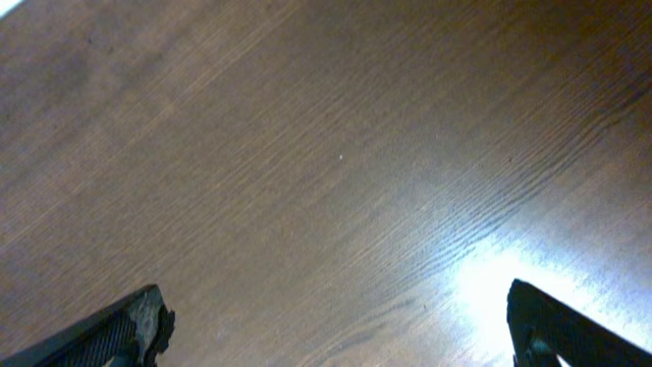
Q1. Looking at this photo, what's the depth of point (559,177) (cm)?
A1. About 31.7 cm

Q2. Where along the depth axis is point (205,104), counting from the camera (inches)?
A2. About 11.4 in

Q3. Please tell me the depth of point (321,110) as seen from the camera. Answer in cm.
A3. About 29.8 cm

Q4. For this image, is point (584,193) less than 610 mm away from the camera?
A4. Yes

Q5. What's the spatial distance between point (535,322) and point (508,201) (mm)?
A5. About 269 mm

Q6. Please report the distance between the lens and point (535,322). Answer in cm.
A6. About 7.8 cm

